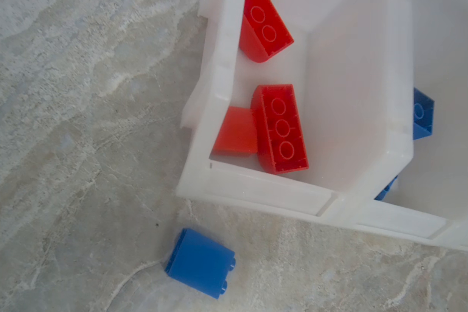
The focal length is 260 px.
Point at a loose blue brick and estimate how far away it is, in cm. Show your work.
Location: (199, 263)
Edge pixels: (173, 249), (227, 275)
Size in the image = sqrt((227 - 173)^2 + (275 - 249)^2) = 60 px
Real size: about 4.0 cm
Distance = focal length * real size / size in the image = 260 * 4.0 / 60 = 17.3 cm
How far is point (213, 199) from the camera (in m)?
0.16
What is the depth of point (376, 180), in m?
0.16
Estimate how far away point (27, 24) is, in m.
0.17
